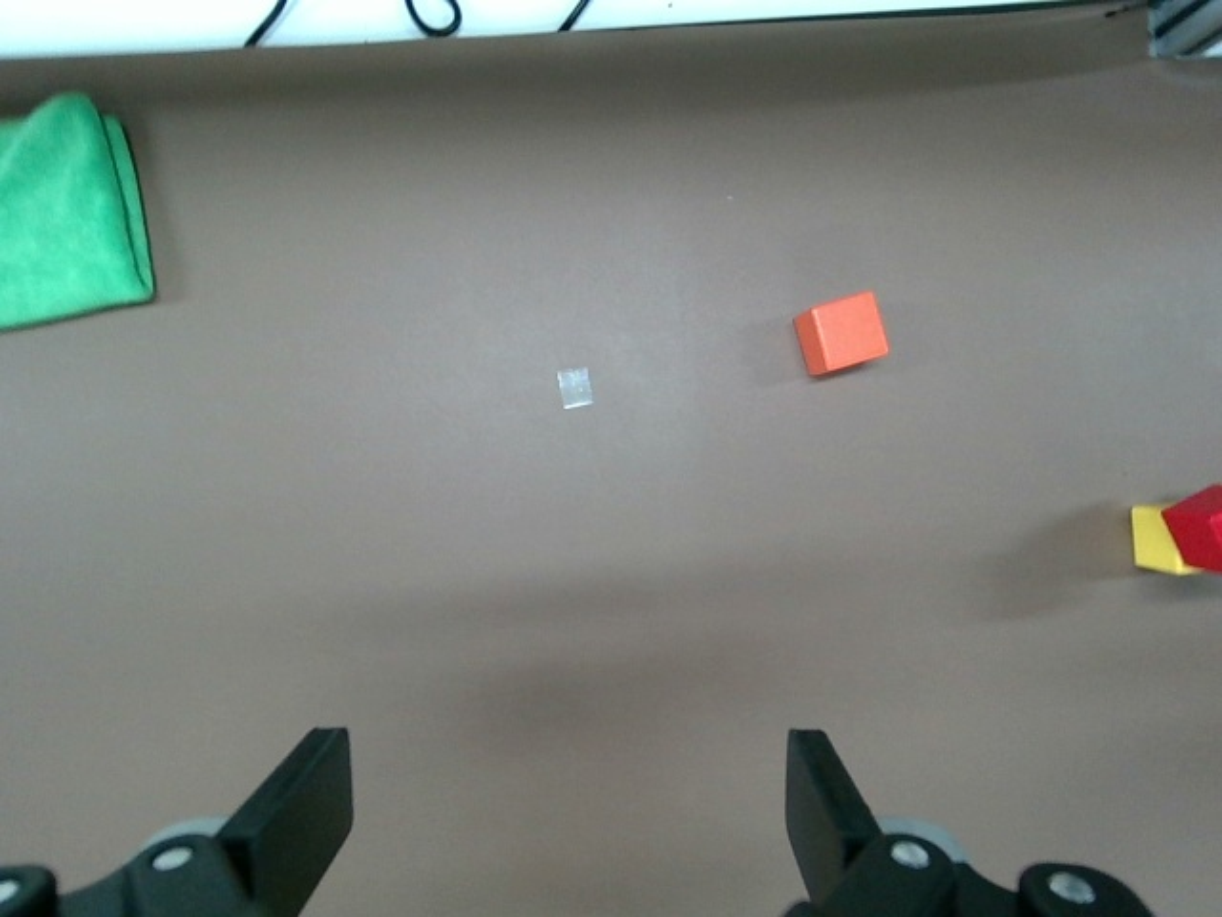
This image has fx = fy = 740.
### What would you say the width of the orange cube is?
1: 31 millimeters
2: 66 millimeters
2

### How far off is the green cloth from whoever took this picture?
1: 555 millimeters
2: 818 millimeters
1

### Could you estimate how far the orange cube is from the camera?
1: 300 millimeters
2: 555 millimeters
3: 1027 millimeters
2

